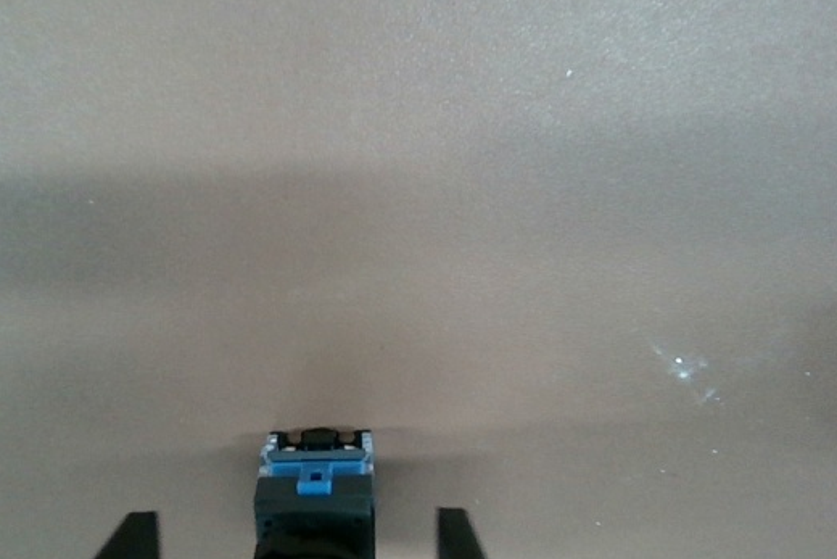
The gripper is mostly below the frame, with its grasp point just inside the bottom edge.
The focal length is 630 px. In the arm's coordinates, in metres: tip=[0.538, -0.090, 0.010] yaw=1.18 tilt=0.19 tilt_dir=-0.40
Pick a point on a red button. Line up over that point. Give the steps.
Red button: pixel (313, 551)
Going straight down, the gripper lands at: (303, 491)
Error right in the picture ≈ 0.005 m
Error up in the picture ≈ 0.012 m (as if seen from straight overhead; perspective puts the point's pixel below the landing spot)
Picture right, in the arm's axes = (cos(yaw), sin(yaw)) = (cos(1.18), sin(1.18)) = (0.381, 0.925)
Picture up, in the arm's axes = (-sin(yaw), cos(yaw)) = (-0.925, 0.381)
Move = error right · picture right + error up · picture up = 0.005 · (0.381, 0.925) + 0.012 · (-0.925, 0.381) = (-0.009, 0.009) m
New position = tip + move = (0.538, -0.090) + (-0.009, 0.009) = (0.529, -0.081) m
Length of the move = √((-0.009)² + 0.009²) = 0.013 m
Lined up before moving (within 0.02 m)? 0.013 < 0.02, so yes
